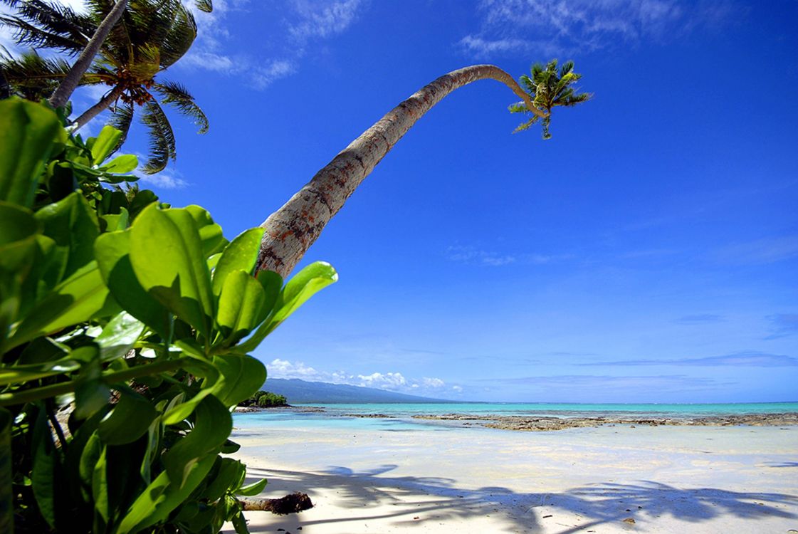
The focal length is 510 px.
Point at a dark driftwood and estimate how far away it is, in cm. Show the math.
Position in the image: (278, 503)
Opposite edges: (242, 505), (312, 503)
Apparent size = sqrt((312 - 242)^2 + (505 - 503)^2) = 70 px
Real size ≈ 45.0 cm
Distance from the camera = focal length * real size / apparent size = 510 * 45.0 / 70 = 327.9 cm
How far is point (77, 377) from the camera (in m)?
0.752
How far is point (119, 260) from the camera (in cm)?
77.0
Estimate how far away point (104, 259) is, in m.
0.760
